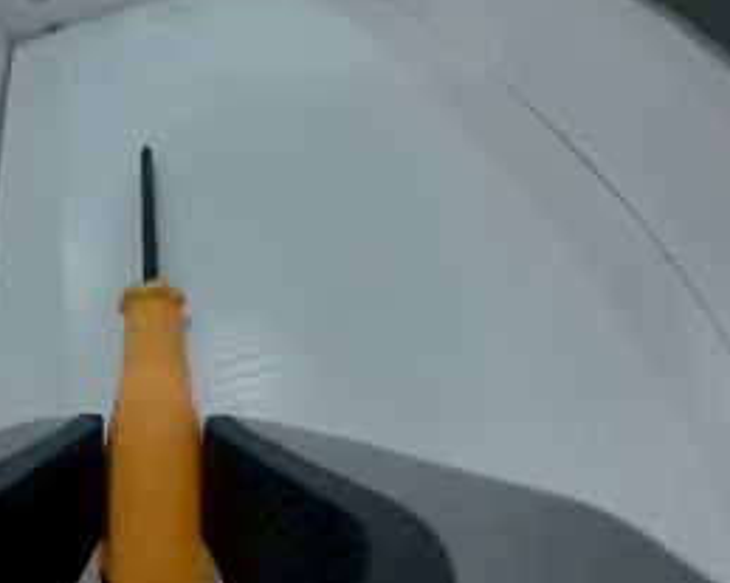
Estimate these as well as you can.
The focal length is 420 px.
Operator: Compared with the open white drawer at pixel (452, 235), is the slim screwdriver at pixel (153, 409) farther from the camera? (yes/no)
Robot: no
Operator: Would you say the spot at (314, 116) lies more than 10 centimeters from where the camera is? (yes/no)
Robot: yes
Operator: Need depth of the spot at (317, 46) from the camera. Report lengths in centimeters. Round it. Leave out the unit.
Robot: 22
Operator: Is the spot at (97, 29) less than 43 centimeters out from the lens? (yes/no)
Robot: yes
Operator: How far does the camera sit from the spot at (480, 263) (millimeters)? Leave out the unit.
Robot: 165
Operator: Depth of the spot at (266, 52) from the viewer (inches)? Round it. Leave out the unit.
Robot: 8
